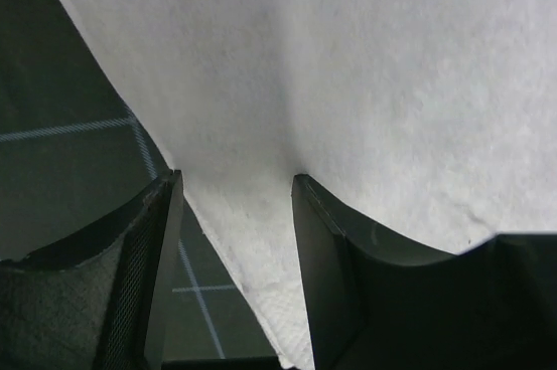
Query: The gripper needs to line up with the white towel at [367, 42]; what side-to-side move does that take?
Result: Right 4.4 cm
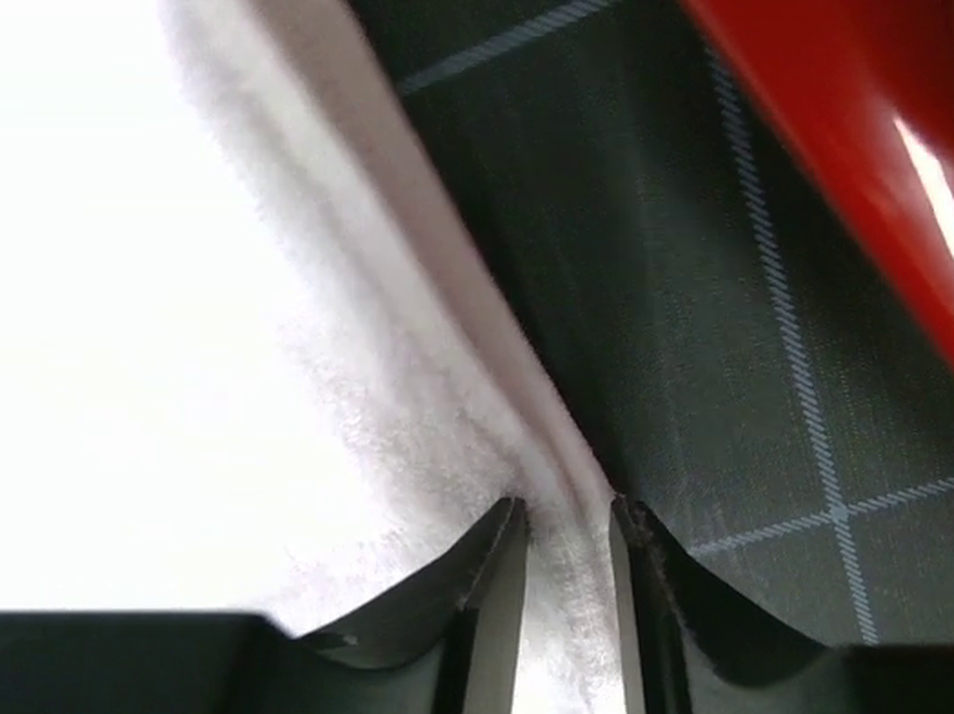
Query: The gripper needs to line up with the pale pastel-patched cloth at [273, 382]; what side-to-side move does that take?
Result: Left 6.0 cm
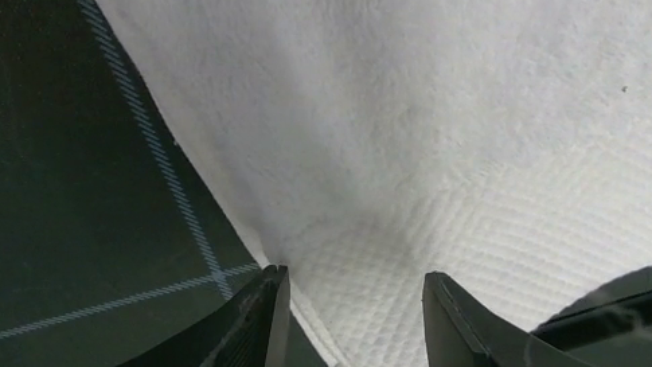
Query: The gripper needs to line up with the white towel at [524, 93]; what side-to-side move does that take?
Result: Right 4.6 cm
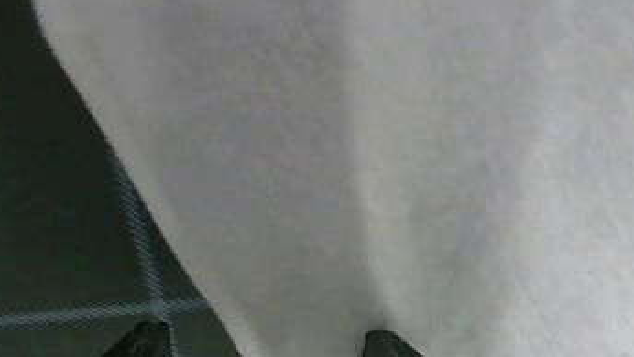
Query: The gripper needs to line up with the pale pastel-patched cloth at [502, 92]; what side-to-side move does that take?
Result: Right 4.0 cm
